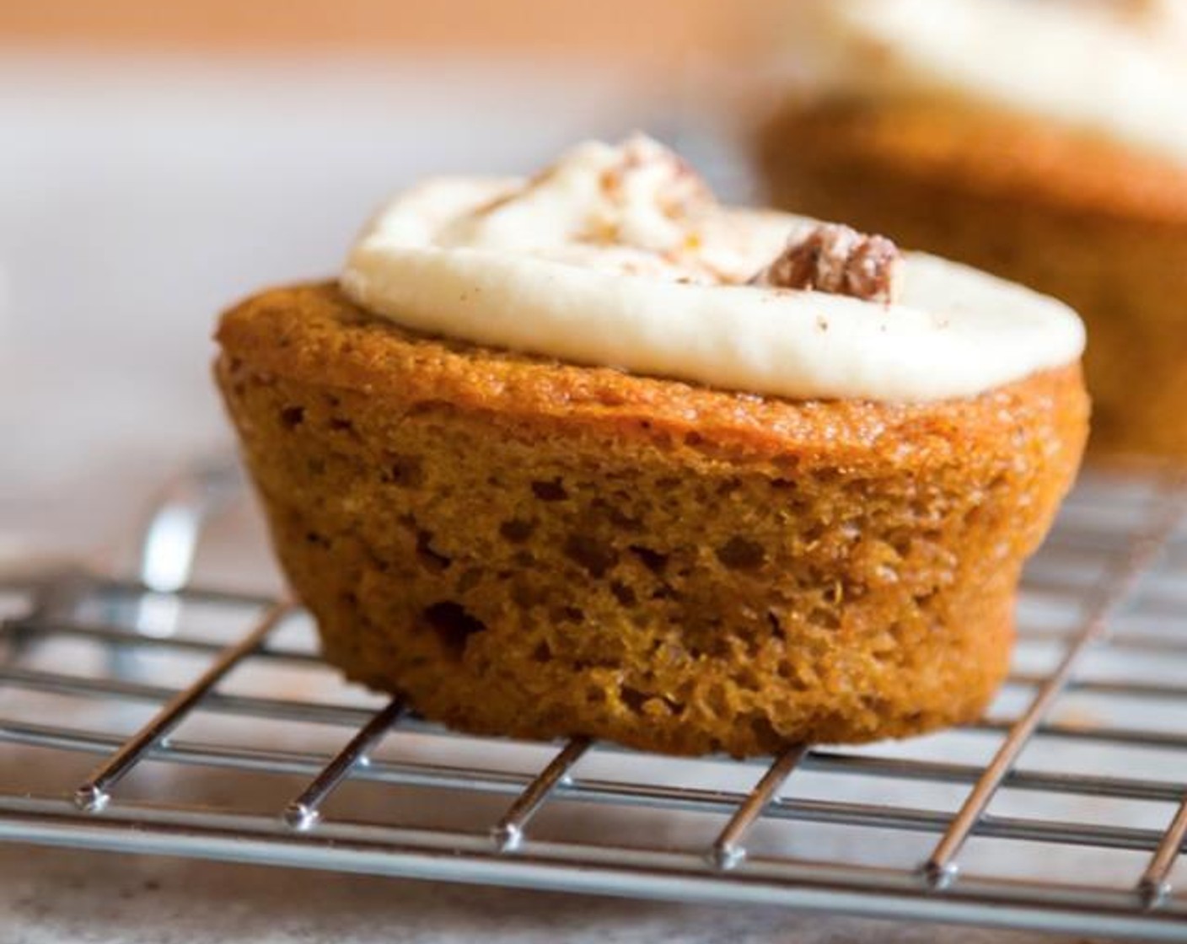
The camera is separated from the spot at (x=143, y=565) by 0.344 m.
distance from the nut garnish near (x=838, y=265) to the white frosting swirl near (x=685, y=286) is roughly 0.014 m
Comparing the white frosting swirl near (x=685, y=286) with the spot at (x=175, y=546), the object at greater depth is the spot at (x=175, y=546).
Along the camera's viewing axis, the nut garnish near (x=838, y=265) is 0.269 m out.
